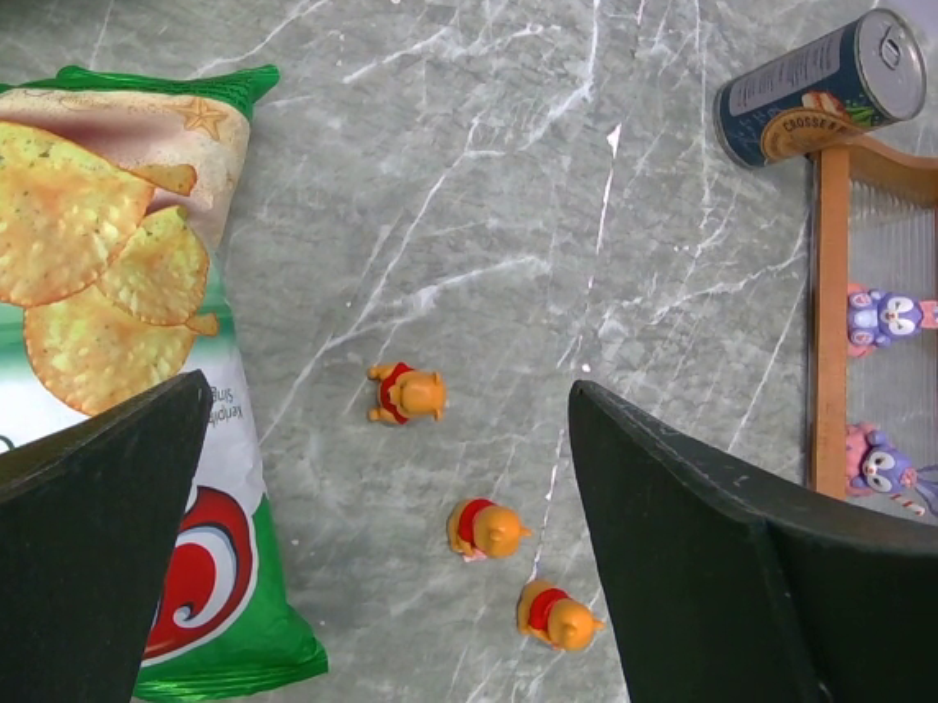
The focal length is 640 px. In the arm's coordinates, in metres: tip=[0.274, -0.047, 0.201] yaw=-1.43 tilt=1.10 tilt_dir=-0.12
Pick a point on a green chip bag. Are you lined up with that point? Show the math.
Green chip bag: pixel (58, 207)
Going straight down, the gripper lands at: (255, 399)
Offset right in the image ≈ -0.077 m
Offset up in the image ≈ 0.062 m
Image right, in the arm's axes = (cos(yaw), sin(yaw)) = (cos(-1.43), sin(-1.43)) = (0.140, -0.990)
Image up, in the arm's axes = (-sin(yaw), cos(yaw)) = (0.990, 0.140)
Move = offset right * image right + offset up * image up = -0.077 * (0.140, -0.990) + 0.062 * (0.990, 0.140) = (0.051, 0.085) m
Target = tip + move = (0.274, -0.047) + (0.051, 0.085) = (0.325, 0.038) m
Length of the move = sqrt(0.051^2 + 0.085^2) = 0.099 m
Lined up (within 0.02 m)? 0.099 >= 0.02, so no
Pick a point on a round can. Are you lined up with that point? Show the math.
Round can: pixel (856, 81)
Going straight down, the gripper lands at: (255, 399)
Offset right in the image ≈ 0.350 m
Offset up in the image ≈ 0.202 m
Image right, in the arm's axes = (cos(yaw), sin(yaw)) = (cos(-1.43), sin(-1.43)) = (0.140, -0.990)
Image up, in the arm's axes = (-sin(yaw), cos(yaw)) = (0.990, 0.140)
Move = offset right * image right + offset up * image up = 0.350 * (0.140, -0.990) + 0.202 * (0.990, 0.140) = (0.249, -0.318) m
Target = tip + move = (0.274, -0.047) + (0.249, -0.318) = (0.523, -0.365) m
Length of the move = sqrt(0.249^2 + (-0.318)^2) = 0.404 m
Lined up (within 0.02 m)? 0.404 >= 0.02, so no
